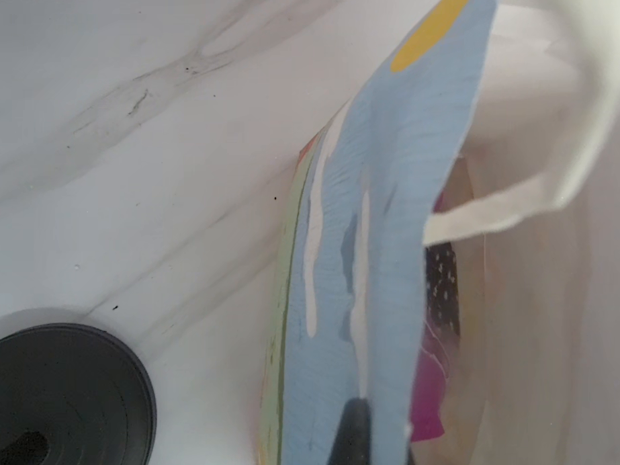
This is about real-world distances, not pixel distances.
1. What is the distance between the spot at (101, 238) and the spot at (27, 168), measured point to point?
That's roughly 6.0 cm.
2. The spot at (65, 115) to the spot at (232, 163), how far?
Around 10.8 cm, point to point.
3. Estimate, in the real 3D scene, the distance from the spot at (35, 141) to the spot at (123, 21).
The distance is about 9.6 cm.
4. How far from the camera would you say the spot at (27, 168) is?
It's roughly 30.6 cm from the lens.
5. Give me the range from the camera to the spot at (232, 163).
Maybe 32.8 cm.
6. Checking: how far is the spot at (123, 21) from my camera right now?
Somewhere near 32.6 cm.
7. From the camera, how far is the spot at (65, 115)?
About 31.3 cm from the camera.
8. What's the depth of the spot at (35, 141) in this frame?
The spot at (35, 141) sits about 30.8 cm away.
